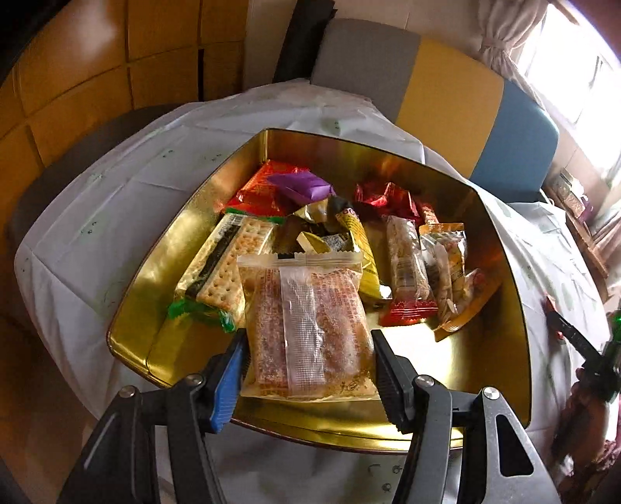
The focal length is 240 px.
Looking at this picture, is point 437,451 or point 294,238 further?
point 294,238

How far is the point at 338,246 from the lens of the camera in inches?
6.41

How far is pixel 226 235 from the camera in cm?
17.7

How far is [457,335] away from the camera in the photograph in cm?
17.4

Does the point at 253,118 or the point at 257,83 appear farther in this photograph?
the point at 257,83

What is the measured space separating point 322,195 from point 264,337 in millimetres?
154

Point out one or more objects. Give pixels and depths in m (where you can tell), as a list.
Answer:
- clear cake pack (311, 329)
- gold tin (501, 310): 0.161 m

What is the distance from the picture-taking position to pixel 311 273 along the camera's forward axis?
0.116 m

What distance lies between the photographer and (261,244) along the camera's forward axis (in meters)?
0.177

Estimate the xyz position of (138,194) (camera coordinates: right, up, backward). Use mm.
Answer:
(-209, 94, -228)

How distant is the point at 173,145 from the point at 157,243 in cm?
28.1

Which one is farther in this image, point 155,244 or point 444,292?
point 444,292

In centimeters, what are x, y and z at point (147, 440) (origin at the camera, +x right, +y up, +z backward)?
(-5.3, -5.7, -5.0)

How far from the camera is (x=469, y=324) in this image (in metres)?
0.181

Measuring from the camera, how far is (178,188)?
0.785 feet

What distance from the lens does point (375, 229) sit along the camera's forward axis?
0.233m

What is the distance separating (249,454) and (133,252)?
198mm

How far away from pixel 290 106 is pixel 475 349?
0.541 metres
